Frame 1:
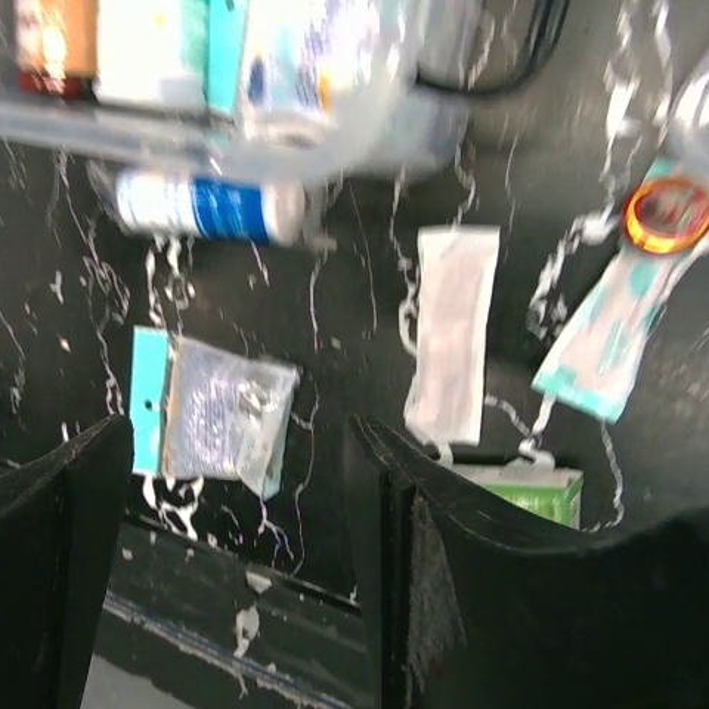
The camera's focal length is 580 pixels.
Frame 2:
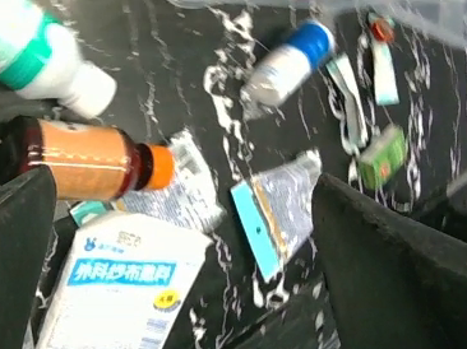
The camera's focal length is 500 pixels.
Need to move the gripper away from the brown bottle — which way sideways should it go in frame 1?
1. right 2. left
1
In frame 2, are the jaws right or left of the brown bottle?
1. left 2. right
2
